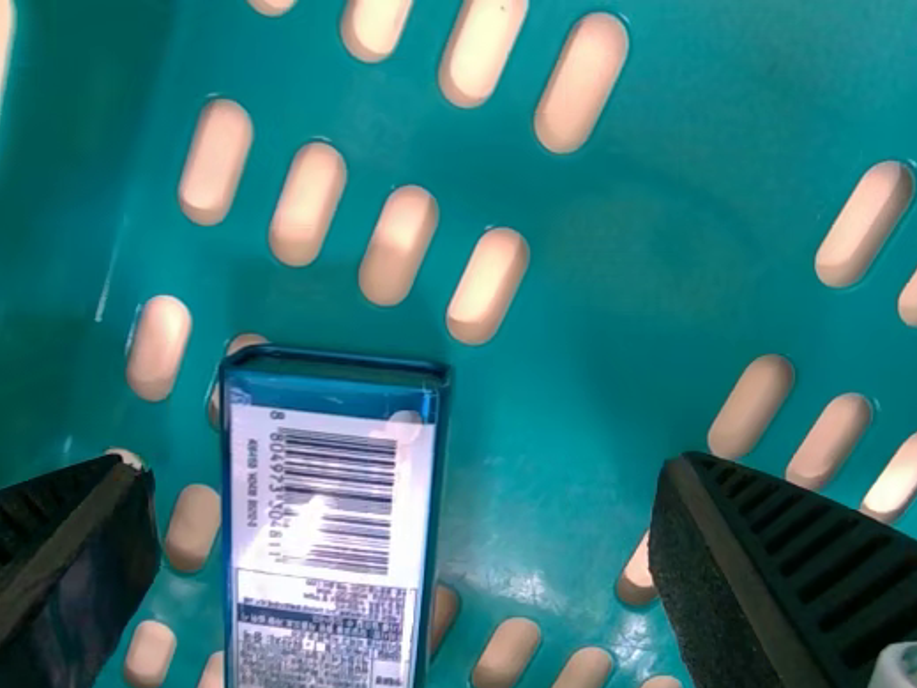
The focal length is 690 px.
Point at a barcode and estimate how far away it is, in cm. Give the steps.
Location: (340, 476)
Edges: (283, 497), (391, 506)
Apparent span = sqrt((391 - 283)^2 + (506 - 497)^2) = 108 px
Real span ≈ 1.8 cm
Depth = focal length * real span / apparent span = 690 * 1.8 / 108 = 11.5 cm
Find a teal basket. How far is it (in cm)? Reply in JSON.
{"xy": [674, 260], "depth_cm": 12.6}
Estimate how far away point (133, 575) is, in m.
0.109
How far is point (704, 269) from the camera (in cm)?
12.6
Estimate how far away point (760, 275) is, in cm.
12.6
